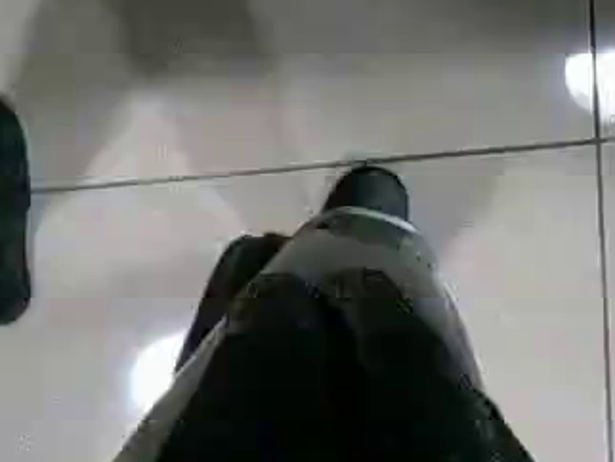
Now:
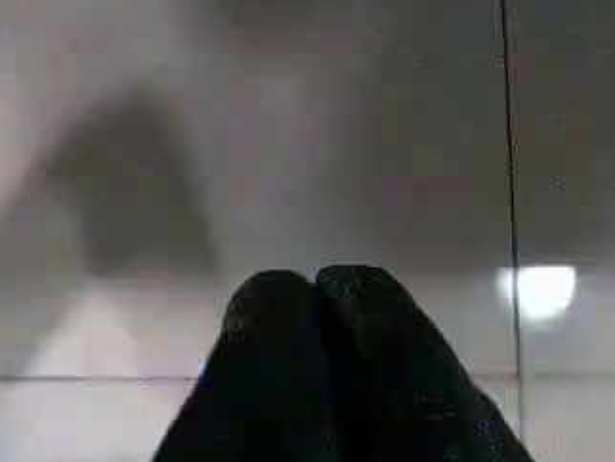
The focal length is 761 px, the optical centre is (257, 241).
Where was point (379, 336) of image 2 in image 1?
on the gripper
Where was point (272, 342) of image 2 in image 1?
on the gripper
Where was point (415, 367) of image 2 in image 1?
on the gripper
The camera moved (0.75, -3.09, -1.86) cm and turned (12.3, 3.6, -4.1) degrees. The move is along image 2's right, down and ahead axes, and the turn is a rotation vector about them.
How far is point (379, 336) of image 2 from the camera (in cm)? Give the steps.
Match in image 1: it moves with the camera, so can't triangulate
Depth by eye ≈ 10.3 cm
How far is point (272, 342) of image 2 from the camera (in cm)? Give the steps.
Match in image 1: it moves with the camera, so can't triangulate
Depth by eye ≈ 10.0 cm
